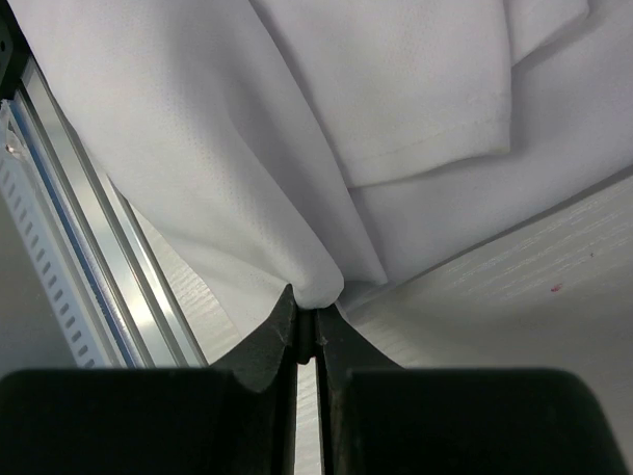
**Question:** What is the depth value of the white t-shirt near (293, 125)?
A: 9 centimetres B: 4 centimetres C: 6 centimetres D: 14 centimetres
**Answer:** D

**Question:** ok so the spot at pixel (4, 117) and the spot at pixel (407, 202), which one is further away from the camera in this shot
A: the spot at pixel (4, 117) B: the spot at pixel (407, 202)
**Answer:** A

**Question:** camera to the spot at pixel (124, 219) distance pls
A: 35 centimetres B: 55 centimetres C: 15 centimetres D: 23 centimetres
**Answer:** D

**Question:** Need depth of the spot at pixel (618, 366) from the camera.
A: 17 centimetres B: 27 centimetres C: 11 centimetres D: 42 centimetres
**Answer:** C

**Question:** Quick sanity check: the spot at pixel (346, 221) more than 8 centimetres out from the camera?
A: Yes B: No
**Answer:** A

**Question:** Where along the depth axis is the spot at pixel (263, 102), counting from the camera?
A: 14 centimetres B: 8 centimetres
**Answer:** A

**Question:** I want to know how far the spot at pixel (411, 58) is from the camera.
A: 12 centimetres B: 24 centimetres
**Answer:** A

